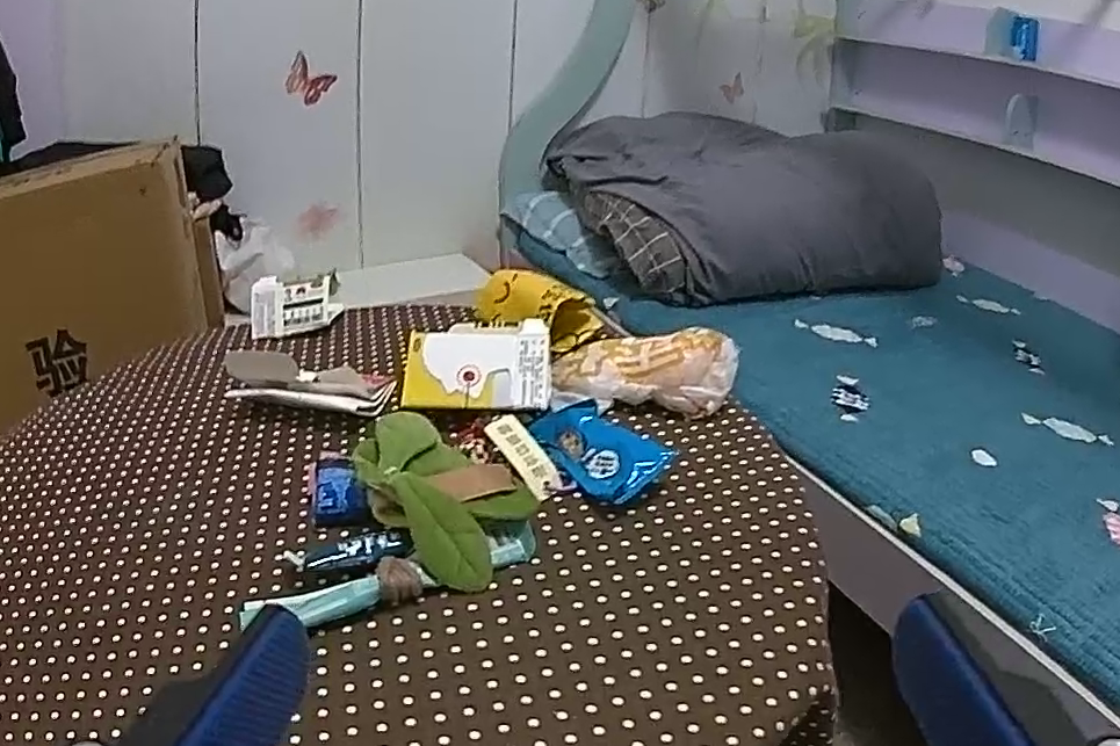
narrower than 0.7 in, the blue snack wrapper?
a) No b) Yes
a
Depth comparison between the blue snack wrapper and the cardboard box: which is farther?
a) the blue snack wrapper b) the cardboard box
b
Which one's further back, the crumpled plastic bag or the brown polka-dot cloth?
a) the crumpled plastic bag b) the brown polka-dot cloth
a
